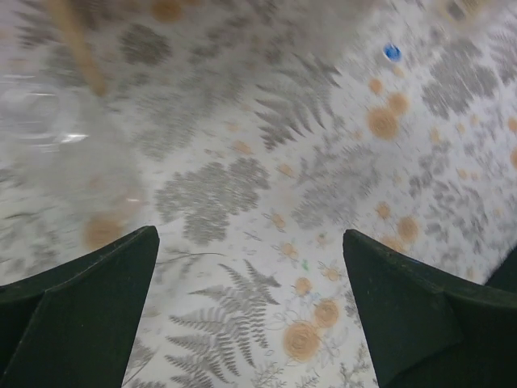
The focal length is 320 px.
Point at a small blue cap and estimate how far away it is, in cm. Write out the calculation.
Position in the image: (392, 52)
Endpoints: (385, 45), (399, 60)
Apparent size = √((399 − 385)² + (60 − 45)²) = 21 px
Actual size ≈ 3.0 cm
Distance from the camera = focal length × actual size ÷ apparent size = 320 × 3.0 ÷ 21 = 45.7 cm
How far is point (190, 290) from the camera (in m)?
0.33
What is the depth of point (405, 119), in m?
0.42
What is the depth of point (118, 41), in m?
0.38
